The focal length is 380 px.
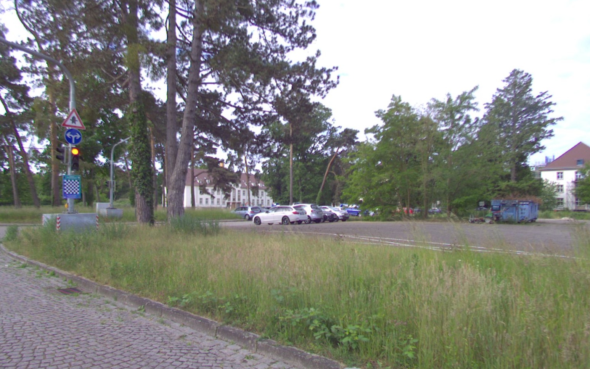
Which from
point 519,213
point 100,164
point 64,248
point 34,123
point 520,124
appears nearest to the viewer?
point 64,248

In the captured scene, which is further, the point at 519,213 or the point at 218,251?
the point at 519,213

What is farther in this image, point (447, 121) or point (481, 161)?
point (481, 161)

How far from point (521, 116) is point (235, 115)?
78.7m

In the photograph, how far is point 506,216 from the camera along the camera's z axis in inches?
1173

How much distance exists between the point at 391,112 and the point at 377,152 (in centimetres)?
478

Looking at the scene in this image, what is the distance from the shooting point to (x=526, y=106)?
3164 inches

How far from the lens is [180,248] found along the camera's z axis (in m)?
9.88

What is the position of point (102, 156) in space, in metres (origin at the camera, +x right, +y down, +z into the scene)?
(-23.62, -3.33, 45.33)

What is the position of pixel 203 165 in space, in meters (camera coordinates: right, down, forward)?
(-10.81, -2.13, 44.06)

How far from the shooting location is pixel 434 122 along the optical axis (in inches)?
1304

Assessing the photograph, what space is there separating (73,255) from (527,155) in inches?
3542

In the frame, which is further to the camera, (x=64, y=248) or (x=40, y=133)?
(x=40, y=133)

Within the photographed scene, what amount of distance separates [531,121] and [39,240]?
298ft

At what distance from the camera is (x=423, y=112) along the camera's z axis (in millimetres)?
32688

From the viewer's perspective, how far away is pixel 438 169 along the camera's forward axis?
28.8 metres

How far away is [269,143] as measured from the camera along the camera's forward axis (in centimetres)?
2122

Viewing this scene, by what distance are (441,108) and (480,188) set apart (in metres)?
6.88

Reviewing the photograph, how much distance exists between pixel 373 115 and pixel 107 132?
29.1 metres

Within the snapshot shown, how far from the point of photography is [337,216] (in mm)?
34683

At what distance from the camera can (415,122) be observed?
3440 cm

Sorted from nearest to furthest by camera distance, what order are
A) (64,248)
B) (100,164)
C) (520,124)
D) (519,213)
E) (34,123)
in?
(64,248) < (519,213) < (34,123) < (100,164) < (520,124)

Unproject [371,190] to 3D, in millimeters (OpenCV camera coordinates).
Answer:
(6453, 530, 33003)
